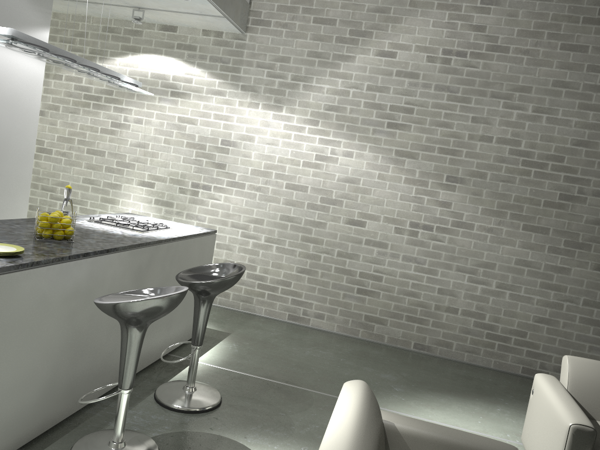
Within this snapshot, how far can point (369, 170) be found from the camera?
5392 millimetres

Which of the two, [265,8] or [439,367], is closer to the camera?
[439,367]

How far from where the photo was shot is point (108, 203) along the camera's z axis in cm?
605

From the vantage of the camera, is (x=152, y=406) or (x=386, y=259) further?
(x=386, y=259)

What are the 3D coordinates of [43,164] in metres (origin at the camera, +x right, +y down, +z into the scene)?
(-3.06, -0.72, 6.21)

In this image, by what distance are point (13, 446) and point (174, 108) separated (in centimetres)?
405

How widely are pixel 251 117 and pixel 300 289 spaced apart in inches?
76.0

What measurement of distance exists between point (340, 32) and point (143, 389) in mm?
3914

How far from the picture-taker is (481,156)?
5.15 metres

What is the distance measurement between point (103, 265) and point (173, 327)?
129cm

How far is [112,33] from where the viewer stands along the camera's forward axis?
593 cm

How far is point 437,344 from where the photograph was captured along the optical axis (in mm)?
5337

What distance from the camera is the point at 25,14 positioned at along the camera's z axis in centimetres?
455

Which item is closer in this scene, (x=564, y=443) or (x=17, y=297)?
(x=17, y=297)

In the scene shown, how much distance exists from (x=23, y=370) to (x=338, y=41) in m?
4.25

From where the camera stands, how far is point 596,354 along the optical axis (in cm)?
502

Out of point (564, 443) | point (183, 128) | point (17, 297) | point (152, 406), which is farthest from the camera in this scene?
point (183, 128)

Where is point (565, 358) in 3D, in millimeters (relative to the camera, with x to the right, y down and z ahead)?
(1773, 894, 3468)

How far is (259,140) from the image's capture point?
18.5 ft

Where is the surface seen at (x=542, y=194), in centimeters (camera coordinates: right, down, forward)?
(236, -29, 505)

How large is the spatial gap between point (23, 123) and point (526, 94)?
4.74m

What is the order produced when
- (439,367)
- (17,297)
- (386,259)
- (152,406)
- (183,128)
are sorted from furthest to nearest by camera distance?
(183,128) > (386,259) > (439,367) > (152,406) > (17,297)

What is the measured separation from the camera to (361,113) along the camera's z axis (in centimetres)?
538
